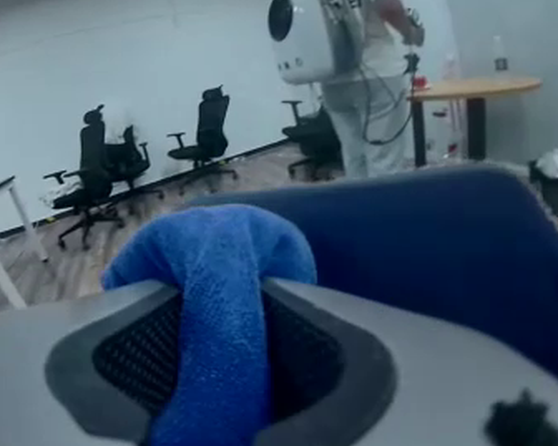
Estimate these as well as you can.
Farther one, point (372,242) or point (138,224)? point (138,224)
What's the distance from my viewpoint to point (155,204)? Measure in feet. 8.0
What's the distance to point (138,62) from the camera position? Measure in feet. 7.3
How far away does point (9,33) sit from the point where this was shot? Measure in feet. 4.0
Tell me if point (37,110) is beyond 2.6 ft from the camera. yes
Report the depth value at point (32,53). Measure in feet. 4.9
